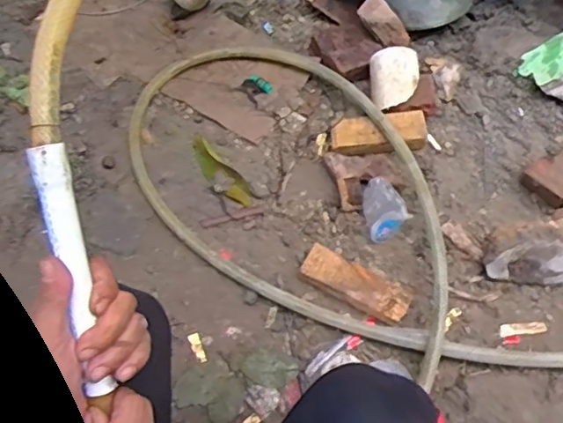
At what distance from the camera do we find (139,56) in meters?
1.13

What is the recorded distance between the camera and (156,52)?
112.6 cm

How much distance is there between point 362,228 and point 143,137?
0.42m

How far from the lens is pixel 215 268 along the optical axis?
0.92m

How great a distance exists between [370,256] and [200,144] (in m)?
0.35

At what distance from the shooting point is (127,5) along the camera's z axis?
119.1 cm

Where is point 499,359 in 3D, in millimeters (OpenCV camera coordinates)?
(304, 207, 816)

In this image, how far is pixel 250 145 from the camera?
3.412ft

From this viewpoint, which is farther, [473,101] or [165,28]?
[165,28]

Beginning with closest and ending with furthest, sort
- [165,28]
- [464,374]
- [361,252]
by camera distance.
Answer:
[464,374] < [361,252] < [165,28]

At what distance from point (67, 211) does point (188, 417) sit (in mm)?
496

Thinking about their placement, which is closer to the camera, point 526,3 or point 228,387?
point 228,387

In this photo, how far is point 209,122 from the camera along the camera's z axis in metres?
1.06

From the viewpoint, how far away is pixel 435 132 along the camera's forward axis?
1028mm

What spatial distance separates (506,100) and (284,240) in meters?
0.47

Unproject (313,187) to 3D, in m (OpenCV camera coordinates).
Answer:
(0.055, -0.041, 0.994)

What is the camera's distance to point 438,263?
86.0 centimetres

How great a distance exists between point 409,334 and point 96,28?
32.86 inches

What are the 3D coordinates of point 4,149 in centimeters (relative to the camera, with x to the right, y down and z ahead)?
(-47.9, -10.7, 101.2)

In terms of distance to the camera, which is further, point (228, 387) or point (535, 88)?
point (535, 88)

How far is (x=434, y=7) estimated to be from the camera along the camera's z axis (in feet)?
3.54

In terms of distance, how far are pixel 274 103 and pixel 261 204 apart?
0.705ft

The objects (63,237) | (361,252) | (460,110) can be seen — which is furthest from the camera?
(460,110)
